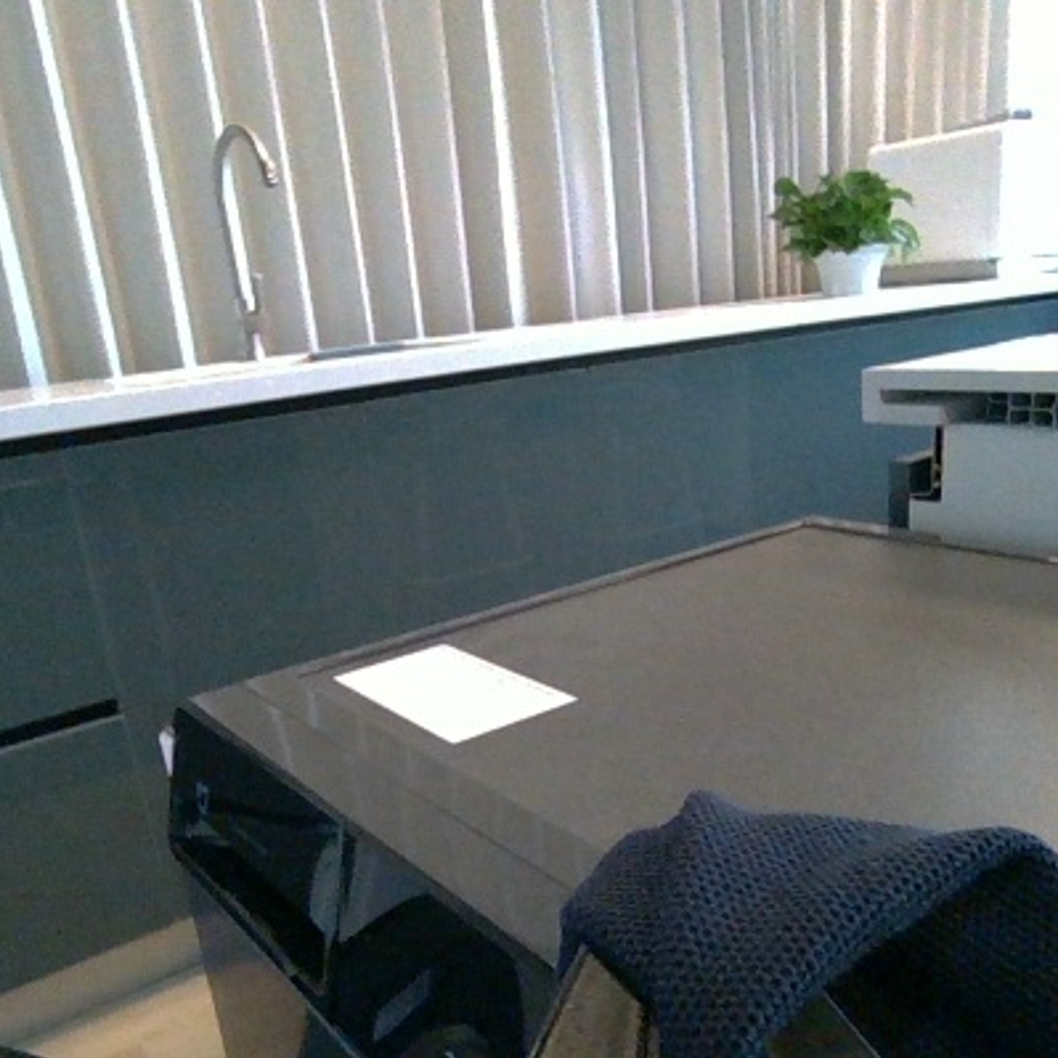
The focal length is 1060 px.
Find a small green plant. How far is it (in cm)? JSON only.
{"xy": [844, 216], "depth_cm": 235.0}
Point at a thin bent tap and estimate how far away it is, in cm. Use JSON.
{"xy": [229, 131], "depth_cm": 178.5}
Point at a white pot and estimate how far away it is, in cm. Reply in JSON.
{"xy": [849, 274], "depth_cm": 242.1}
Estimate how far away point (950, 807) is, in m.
0.389
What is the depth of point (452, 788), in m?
0.436
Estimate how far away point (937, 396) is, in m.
0.756
